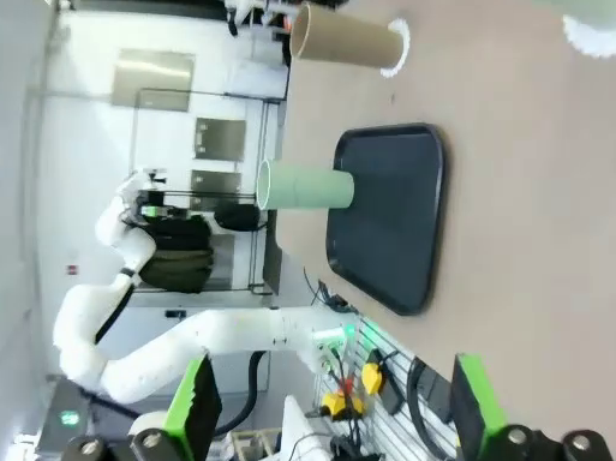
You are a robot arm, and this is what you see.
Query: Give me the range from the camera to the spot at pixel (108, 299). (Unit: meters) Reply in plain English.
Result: In camera coordinates, the spot at pixel (108, 299) has a depth of 1.061 m.
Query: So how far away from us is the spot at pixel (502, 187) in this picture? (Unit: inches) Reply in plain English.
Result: Along the camera's viewing axis, the spot at pixel (502, 187) is 16.8 in out.
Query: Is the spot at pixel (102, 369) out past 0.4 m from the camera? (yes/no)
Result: Yes.
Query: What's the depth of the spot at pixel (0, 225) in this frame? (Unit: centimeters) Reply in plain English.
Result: In camera coordinates, the spot at pixel (0, 225) has a depth of 301.3 cm.
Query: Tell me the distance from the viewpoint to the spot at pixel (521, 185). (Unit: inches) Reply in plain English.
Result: In camera coordinates, the spot at pixel (521, 185) has a depth of 15.8 in.
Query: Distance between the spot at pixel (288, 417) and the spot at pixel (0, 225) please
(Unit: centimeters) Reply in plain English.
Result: A straight line from the spot at pixel (288, 417) to the spot at pixel (0, 225) would be 308.8 cm long.
